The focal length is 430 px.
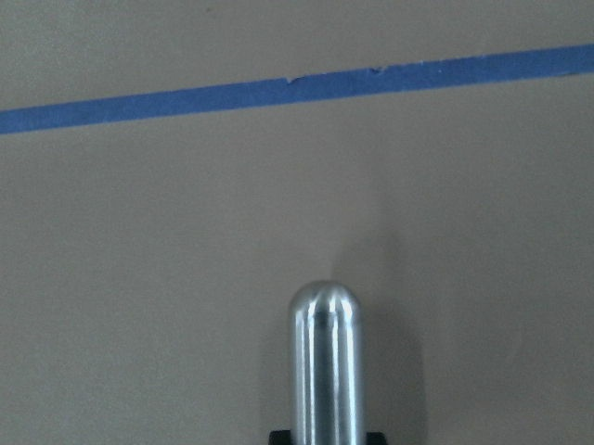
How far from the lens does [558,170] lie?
0.152m

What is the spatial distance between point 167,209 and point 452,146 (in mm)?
112

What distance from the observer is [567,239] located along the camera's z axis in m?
0.152

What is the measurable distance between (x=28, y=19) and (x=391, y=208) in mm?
168

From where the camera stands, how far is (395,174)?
0.160 meters

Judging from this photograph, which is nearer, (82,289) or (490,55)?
(490,55)

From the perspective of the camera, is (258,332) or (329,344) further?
(258,332)

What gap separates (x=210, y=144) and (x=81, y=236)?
0.068 metres

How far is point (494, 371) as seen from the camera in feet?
0.514

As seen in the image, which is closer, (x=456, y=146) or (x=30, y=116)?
(x=456, y=146)

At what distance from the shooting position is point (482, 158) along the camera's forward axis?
6.12 inches

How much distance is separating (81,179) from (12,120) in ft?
0.133

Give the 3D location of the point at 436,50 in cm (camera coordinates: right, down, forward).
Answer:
(5.0, -6.3, 15.6)

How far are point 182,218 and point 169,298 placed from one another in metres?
0.033

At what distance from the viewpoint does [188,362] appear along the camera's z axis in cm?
17.5

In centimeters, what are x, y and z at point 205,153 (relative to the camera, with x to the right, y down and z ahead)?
(-3.6, -2.8, 17.0)

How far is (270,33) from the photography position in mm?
165

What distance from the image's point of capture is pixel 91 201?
0.178m

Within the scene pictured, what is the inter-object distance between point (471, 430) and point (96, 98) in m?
0.195

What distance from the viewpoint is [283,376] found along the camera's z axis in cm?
16.9

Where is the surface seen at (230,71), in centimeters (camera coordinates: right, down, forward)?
(-2.6, -6.0, 16.8)
